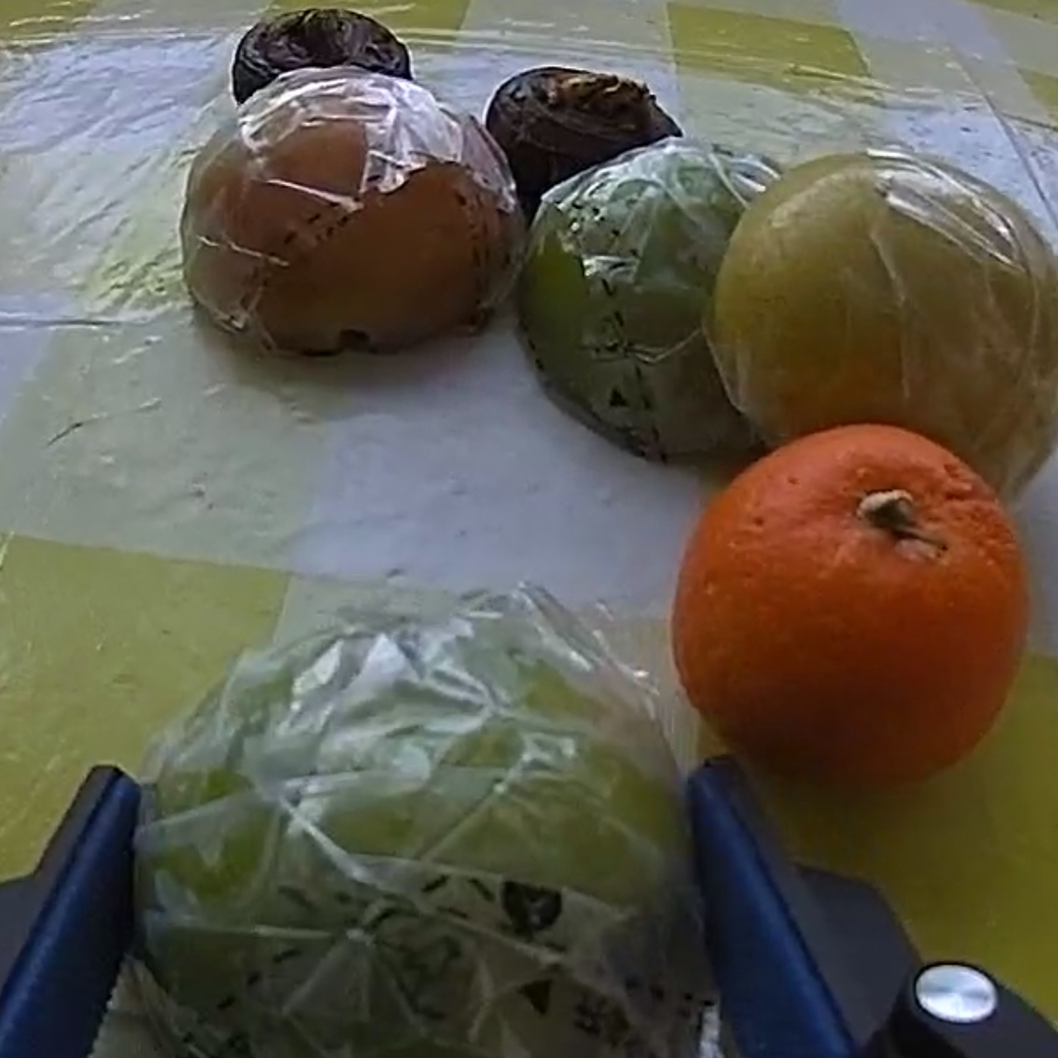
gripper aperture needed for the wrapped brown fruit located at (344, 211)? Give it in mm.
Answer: Approximately 57 mm
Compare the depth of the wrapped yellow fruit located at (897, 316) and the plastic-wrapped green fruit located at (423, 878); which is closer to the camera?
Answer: The plastic-wrapped green fruit
